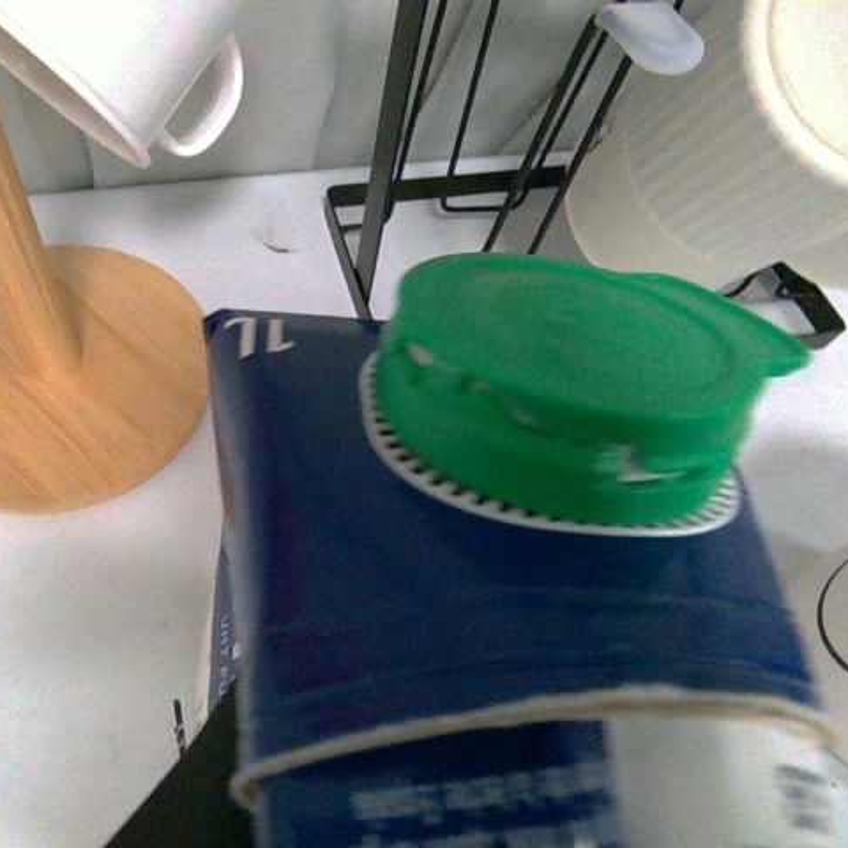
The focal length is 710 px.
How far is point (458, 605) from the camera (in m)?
0.064
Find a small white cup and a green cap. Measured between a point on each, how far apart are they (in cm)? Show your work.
Small white cup: pixel (113, 62), depth ≈ 17.4 cm
Green cap: pixel (580, 393), depth ≈ 8.0 cm
Gap across the image ≈ 11.9 cm
Depth gap = 17.4 - 8.0 = 9.4 cm
Total distance = √(gap across the image² + depth gap²) = √(11.9² + 9.4²) = 15.2 cm
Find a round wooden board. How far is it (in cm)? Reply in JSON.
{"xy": [20, 442], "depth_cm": 25.6}
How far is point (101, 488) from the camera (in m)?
0.251
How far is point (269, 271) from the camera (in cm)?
32.6
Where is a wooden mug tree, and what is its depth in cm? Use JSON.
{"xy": [43, 387], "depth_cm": 26.8}
